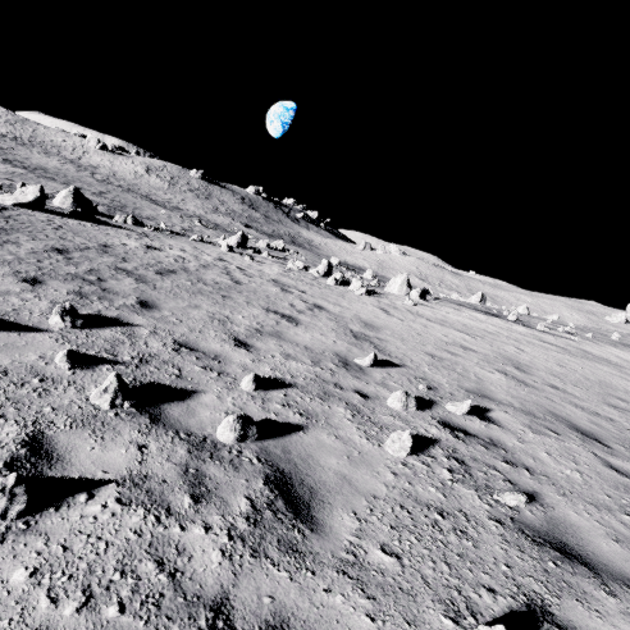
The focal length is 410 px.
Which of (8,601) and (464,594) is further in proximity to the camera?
(464,594)

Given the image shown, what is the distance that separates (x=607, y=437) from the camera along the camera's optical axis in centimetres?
685

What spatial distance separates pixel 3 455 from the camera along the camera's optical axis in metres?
3.07

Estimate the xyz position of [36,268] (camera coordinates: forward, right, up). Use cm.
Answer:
(881, -576, 94)

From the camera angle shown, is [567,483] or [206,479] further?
[567,483]

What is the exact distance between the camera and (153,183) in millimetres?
80671

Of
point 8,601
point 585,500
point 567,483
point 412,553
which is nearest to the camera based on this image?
point 8,601

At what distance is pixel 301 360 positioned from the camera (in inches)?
275

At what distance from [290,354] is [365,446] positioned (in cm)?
295

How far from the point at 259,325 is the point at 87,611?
21.8ft

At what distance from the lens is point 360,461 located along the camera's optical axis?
13.7 ft

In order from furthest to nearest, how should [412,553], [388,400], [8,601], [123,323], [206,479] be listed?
1. [123,323]
2. [388,400]
3. [206,479]
4. [412,553]
5. [8,601]

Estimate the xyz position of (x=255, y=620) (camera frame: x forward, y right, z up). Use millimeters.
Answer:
(2230, -327, -1701)

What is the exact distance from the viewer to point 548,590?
2.97 meters

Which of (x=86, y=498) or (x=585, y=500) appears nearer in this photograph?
(x=86, y=498)

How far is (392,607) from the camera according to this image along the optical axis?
8.25ft

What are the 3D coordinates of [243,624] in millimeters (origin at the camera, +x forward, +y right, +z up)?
(2193, -384, -1693)

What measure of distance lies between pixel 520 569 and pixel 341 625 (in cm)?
171

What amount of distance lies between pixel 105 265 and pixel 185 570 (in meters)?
10.1

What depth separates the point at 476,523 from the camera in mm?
3597

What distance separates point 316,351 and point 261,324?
1.63 m

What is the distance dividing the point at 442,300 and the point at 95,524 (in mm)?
22273

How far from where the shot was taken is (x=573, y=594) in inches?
117
